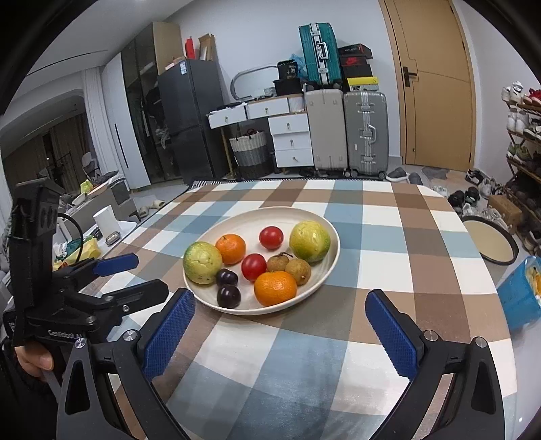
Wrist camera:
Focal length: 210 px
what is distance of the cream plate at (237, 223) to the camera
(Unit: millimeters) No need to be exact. 328
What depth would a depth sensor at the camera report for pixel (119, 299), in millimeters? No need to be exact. 103
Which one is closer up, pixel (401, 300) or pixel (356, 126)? pixel (401, 300)
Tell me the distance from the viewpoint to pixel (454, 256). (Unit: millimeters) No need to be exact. 201
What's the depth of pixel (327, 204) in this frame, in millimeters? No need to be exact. 371
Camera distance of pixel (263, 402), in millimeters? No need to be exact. 121
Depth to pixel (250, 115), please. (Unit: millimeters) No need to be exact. 1738
